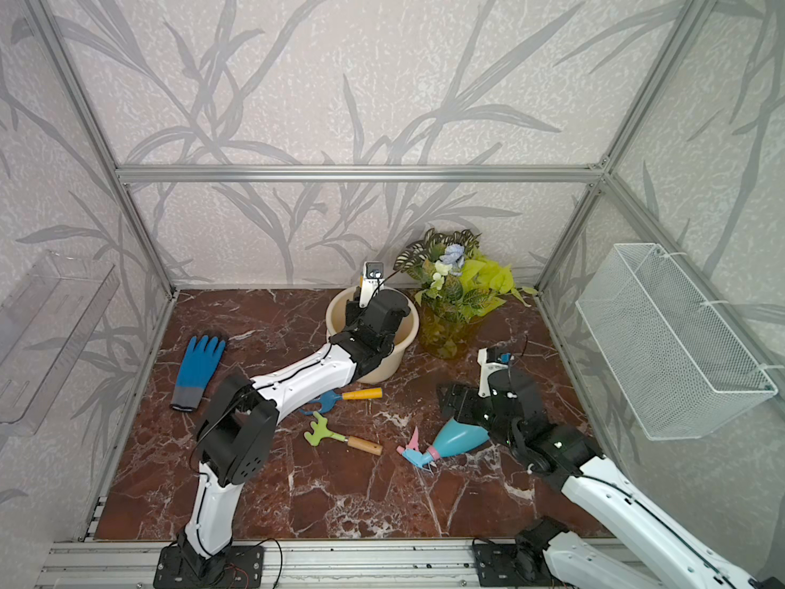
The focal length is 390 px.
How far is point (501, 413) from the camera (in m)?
0.599
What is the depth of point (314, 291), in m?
1.230
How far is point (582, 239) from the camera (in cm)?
108.0
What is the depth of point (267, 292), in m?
1.226
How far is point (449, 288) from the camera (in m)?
0.937
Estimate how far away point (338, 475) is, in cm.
86.6
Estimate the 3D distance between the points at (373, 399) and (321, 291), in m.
0.400
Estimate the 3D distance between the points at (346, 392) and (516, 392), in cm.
49.7
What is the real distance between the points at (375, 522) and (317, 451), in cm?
19.5
